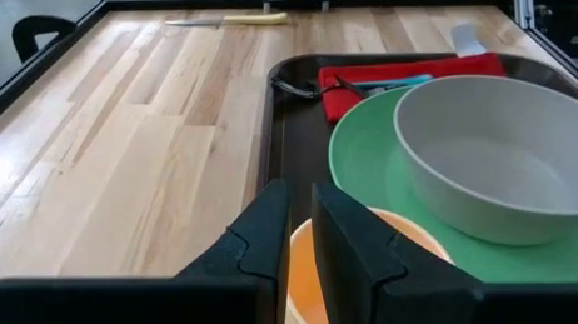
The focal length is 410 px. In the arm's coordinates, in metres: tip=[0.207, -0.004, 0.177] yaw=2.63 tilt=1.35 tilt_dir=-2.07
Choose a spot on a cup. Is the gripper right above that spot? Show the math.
Cup: at (305, 295)
Where the gripper would land: below the image
Gap right in the image ≈ 0.006 m
Gap up in the image ≈ 0.053 m
Image right, in the arm's axes = (cos(yaw), sin(yaw)) = (cos(2.63), sin(2.63)) = (-0.872, 0.490)
Image up, in the arm's axes = (-sin(yaw), cos(yaw)) = (-0.490, -0.872)
Move = gap right × image right + gap up × image up = 0.006 × (-0.872, 0.490) + 0.053 × (-0.490, -0.872) = (-0.031, -0.043) m
New position = tip + move = (0.207, -0.004) + (-0.031, -0.043) = (0.176, -0.047) m
Distance to move = √((-0.031)² + (-0.043)²) = 0.053 m
Lined up (within 0.02 m)? 0.053 ≥ 0.02, so no
